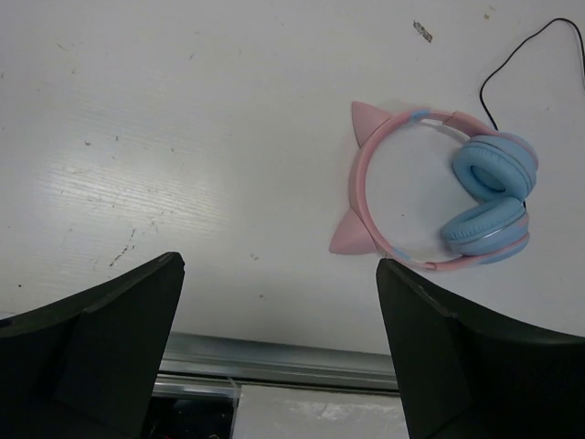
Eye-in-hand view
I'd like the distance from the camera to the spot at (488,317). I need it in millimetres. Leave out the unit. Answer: 82
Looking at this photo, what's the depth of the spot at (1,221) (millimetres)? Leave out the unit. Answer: 310
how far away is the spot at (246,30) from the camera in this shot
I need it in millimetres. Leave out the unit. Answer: 375
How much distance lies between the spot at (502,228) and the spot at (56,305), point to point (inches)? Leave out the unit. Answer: 14.9
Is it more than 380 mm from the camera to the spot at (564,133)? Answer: yep
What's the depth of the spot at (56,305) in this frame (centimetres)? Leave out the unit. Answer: 9.1
